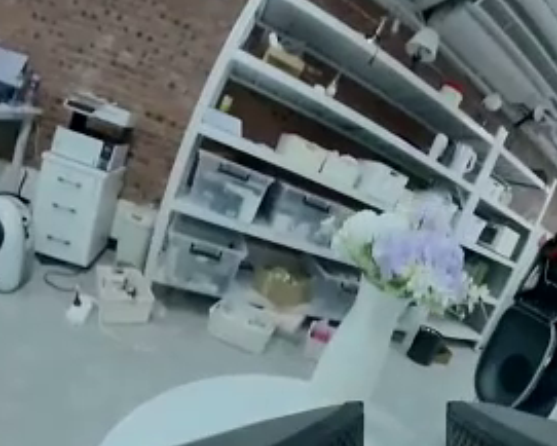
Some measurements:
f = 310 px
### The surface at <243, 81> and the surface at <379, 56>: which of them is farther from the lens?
surface at <243, 81>

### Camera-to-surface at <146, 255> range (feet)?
6.7

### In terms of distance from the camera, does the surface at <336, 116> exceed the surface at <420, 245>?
Yes.

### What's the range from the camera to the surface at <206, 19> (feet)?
7.0

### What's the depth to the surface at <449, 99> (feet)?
6.5

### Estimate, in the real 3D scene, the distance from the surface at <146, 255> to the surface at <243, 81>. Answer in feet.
4.2

